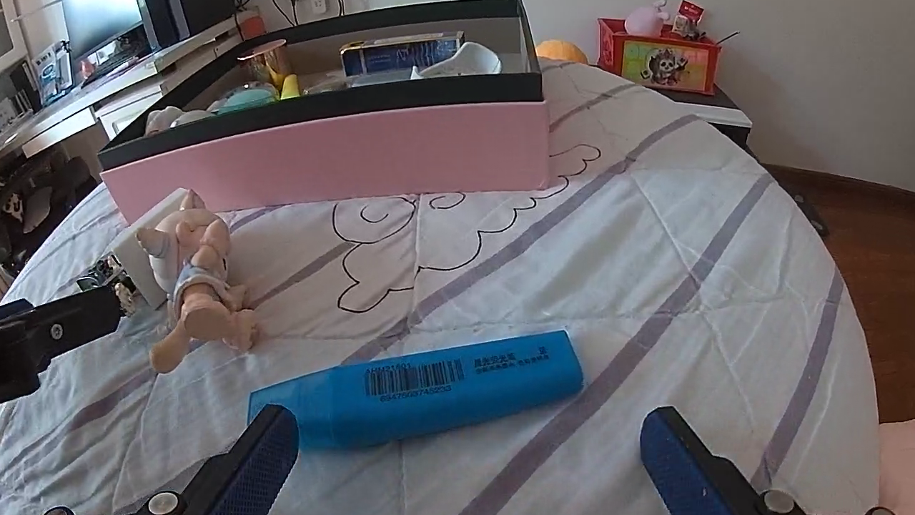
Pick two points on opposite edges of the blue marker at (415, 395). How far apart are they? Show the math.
Real size ≈ 2.5 cm
Endpoints: (408, 355), (422, 436)
Size in the image = √((422 − 408)² + (436 − 355)²) = 82 px
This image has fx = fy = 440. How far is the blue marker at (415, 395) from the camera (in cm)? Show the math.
Distance from the camera = focal length × real size / size in the image = 440 × 2.5 / 82 = 13.4 cm
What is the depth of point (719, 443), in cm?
11.1
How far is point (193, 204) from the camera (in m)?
0.172
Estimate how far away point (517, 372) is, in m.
0.127
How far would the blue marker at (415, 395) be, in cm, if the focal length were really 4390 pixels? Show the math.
Distance from the camera = focal length × real size / size in the image = 4390 × 2.5 / 82 = 133.8 cm
